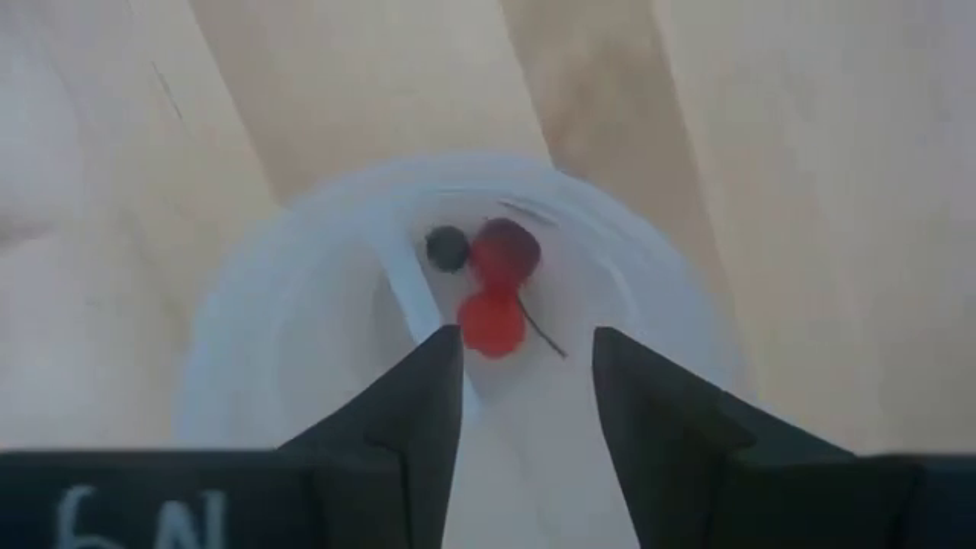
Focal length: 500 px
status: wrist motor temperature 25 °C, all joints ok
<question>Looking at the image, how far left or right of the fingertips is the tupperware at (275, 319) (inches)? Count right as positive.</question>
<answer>-3.4</answer>
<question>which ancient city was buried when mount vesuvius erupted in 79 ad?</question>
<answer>pompeii</answer>
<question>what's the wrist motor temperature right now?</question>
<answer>the wrist motor is at 25 °c.</answer>
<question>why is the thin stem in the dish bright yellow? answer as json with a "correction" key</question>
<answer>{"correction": "the stem isn't bright yellow, it's dark"}</answer>
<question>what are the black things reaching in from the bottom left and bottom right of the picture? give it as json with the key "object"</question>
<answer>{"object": "gripper jaws"}</answer>
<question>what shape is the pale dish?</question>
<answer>the pale dish is round.</answer>
